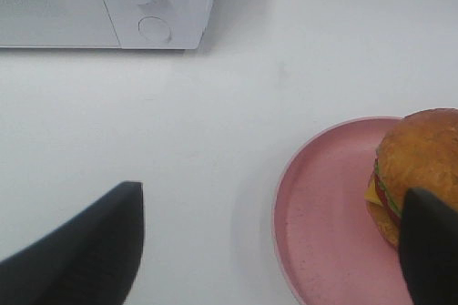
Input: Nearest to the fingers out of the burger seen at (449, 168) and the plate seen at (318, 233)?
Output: The burger.
